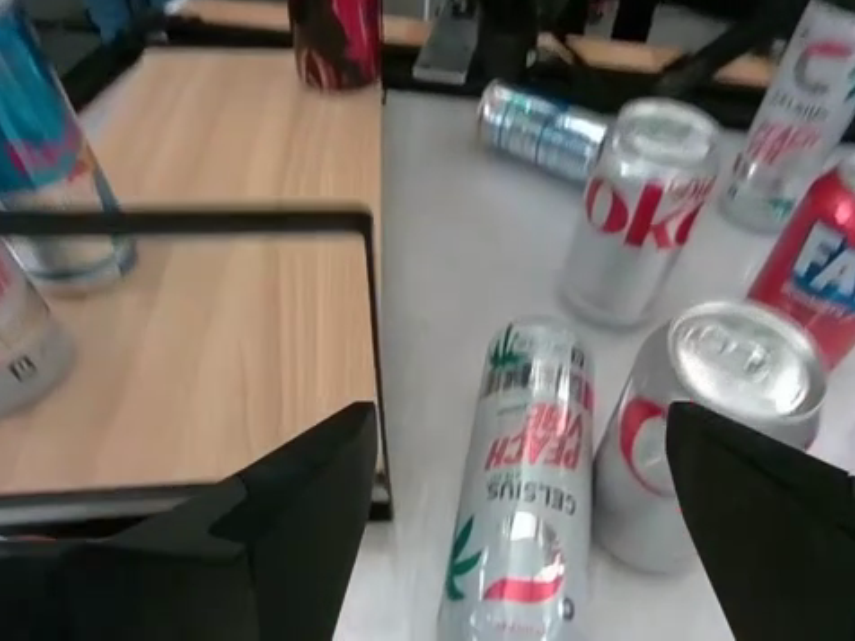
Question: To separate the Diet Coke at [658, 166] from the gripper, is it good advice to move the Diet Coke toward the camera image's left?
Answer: no

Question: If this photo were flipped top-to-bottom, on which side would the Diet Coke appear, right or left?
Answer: right

